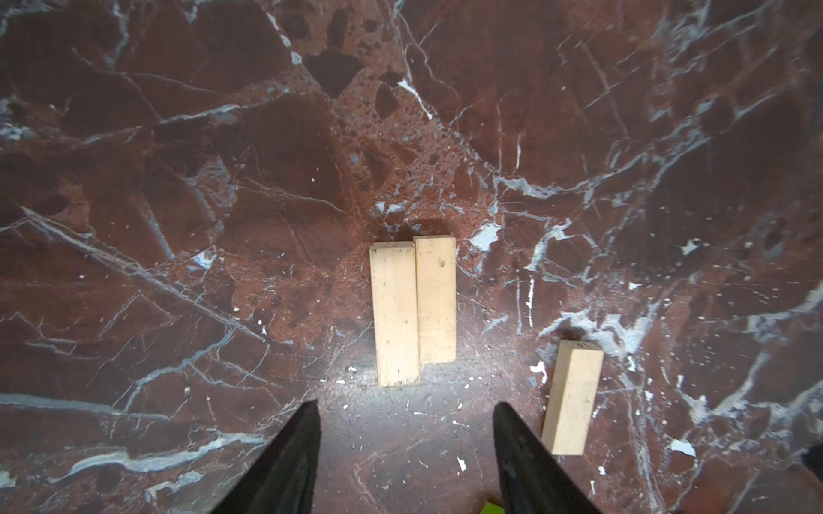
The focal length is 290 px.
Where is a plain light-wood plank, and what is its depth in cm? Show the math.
Location: (578, 365)
Opposite edges: (561, 454), (583, 342)
Size in the image = √((583 − 561)² + (454 − 342)²) = 114 px
True size ≈ 7.8 cm
Depth = focal length × true size ÷ size in the image = 290 × 7.8 ÷ 114 = 19.8 cm
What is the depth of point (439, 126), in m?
0.178
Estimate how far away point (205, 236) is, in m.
0.170
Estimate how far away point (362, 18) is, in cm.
16.4
